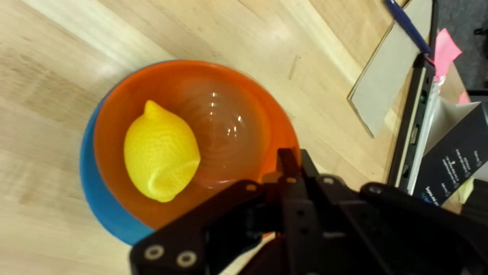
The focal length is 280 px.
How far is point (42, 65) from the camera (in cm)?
16.6
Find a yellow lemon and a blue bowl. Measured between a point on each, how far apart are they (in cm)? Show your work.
Yellow lemon: pixel (162, 152), depth ~ 15.8 cm
Blue bowl: pixel (101, 198), depth ~ 16.4 cm
Offset across the image ~ 4.6 cm
Depth offset = 16.4 - 15.8 = 0.6 cm
Distance = sqrt(offset across the image**2 + depth offset**2) = sqrt(4.6**2 + 0.6**2) = 4.6 cm
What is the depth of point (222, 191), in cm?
11.5
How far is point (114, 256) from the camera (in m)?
0.203
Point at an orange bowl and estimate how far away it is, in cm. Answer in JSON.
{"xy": [217, 82], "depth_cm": 17.1}
